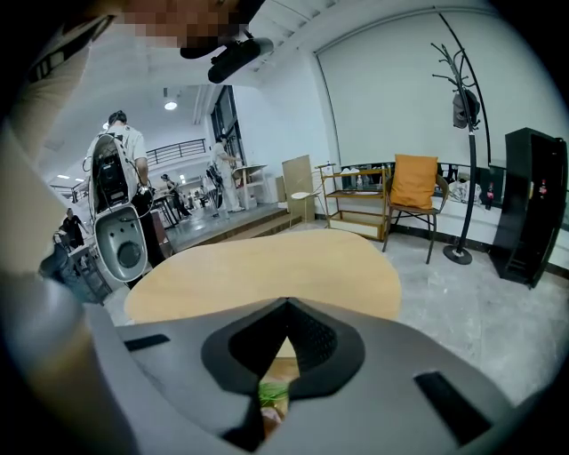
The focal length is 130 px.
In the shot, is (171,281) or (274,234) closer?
(171,281)

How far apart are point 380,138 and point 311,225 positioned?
1.400 m

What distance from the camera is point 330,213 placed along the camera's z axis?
5.955 feet

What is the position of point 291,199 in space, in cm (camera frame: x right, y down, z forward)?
(7.3, -56.9, 229.4)

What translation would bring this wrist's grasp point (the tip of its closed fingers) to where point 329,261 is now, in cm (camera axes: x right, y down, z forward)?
(12.9, 3.2, 26.8)

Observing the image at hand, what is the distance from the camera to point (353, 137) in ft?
4.467

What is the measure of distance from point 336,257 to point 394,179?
44.67 inches

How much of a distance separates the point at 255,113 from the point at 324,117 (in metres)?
1.709

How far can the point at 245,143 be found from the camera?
288.6cm

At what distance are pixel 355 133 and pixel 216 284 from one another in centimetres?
196.7

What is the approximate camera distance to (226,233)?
176.1 centimetres

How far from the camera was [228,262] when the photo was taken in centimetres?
47.0

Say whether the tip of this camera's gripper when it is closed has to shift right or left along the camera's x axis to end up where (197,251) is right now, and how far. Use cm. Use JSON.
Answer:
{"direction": "left", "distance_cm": 46.2}

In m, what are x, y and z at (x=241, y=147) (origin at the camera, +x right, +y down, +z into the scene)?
(-1.391, -2.604, 3.594)

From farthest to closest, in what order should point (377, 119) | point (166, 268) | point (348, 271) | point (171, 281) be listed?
point (377, 119)
point (166, 268)
point (171, 281)
point (348, 271)

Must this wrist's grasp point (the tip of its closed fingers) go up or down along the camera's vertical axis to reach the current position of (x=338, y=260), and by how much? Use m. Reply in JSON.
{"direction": "down", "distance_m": 0.029}

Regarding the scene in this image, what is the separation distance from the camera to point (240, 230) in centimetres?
188.0

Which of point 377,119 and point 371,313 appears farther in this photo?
point 377,119

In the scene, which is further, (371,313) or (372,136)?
(372,136)

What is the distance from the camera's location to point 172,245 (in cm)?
156.3

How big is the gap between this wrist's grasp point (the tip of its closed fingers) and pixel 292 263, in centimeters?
29.8

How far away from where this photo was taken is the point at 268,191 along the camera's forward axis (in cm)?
253.7

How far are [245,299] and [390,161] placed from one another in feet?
5.840

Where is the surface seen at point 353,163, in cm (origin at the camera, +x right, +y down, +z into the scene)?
(85.1, -87.8, 151.7)

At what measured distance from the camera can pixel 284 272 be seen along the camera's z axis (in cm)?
37.0

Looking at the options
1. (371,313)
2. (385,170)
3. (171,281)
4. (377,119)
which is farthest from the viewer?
(377,119)

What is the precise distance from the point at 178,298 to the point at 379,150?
1.981 metres
